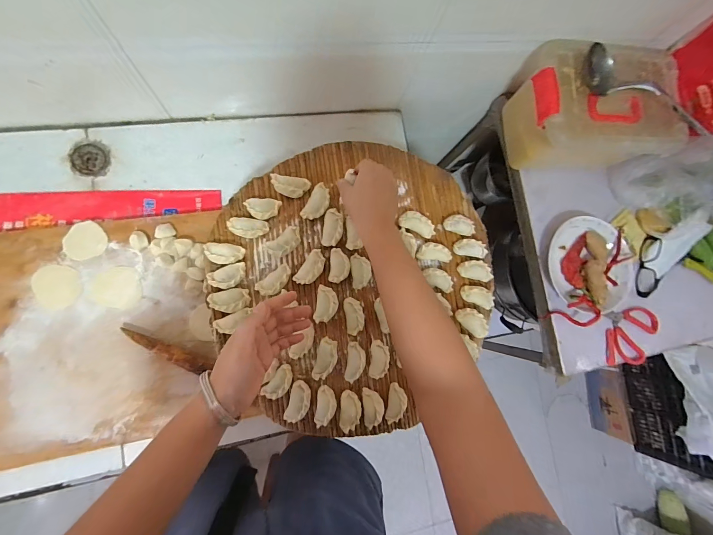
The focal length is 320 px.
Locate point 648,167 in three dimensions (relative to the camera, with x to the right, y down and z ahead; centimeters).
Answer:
(60.6, -20.8, 66.1)

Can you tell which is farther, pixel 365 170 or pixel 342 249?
pixel 342 249

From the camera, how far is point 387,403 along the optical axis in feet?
1.622

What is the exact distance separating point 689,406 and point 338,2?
1.481 metres

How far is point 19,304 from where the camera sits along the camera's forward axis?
1.671 ft

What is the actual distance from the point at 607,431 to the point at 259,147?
181.4cm

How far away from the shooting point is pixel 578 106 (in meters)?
0.554

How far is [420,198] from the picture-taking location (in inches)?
21.59

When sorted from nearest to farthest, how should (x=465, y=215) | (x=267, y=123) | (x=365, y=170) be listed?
(x=365, y=170) < (x=465, y=215) < (x=267, y=123)

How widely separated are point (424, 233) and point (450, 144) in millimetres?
531

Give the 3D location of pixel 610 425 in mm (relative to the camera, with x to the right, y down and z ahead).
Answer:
(1123, 700, 1408)

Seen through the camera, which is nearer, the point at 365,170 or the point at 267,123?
the point at 365,170

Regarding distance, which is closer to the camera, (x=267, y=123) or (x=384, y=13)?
(x=384, y=13)

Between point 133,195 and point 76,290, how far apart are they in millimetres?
186

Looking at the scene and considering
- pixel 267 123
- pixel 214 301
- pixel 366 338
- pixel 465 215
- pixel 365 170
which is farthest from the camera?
pixel 267 123

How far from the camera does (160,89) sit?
0.529 m

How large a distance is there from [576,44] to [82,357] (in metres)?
0.975

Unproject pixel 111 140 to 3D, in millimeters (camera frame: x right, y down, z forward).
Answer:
(-448, -232, 581)

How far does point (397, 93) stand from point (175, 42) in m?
0.390

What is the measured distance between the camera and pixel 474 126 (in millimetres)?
846

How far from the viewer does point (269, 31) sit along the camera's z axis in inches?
21.36

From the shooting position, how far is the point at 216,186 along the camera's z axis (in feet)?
1.988

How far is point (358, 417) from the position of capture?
18.44 inches
